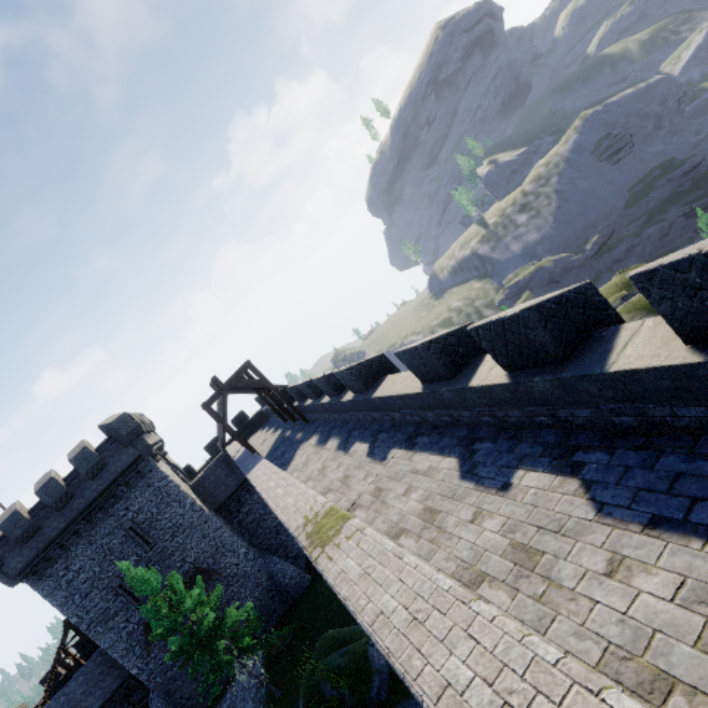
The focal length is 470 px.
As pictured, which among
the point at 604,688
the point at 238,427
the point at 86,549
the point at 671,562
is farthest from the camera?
the point at 238,427

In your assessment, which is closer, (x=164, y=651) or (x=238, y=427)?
(x=164, y=651)

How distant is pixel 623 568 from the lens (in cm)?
478

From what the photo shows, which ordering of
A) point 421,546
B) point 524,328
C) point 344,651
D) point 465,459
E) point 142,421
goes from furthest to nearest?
point 142,421
point 344,651
point 465,459
point 421,546
point 524,328

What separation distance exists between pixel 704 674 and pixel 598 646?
2.89 feet

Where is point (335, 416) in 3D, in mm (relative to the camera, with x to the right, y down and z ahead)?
(-761, 2527, 18537)

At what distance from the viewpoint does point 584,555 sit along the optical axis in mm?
5230

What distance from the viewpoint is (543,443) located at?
7434 millimetres

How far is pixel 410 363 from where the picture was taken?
10.2 meters

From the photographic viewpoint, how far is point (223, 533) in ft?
102

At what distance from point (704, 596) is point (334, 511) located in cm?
580

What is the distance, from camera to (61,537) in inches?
1090

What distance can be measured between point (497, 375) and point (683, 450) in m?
2.94

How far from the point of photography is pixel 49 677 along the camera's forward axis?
30206 millimetres

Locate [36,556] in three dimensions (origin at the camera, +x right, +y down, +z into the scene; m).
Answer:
(-19.04, 12.20, 27.14)

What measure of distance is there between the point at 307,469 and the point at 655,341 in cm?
1309

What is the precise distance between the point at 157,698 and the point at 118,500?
12.4 metres

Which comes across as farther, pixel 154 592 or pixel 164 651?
pixel 164 651

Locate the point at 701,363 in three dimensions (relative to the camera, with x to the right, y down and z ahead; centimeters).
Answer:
(331, 11, 466)

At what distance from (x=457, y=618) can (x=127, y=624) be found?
32.0 meters

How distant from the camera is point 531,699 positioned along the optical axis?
10.7 ft

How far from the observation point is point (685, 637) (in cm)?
388

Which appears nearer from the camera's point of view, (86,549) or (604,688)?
(604,688)
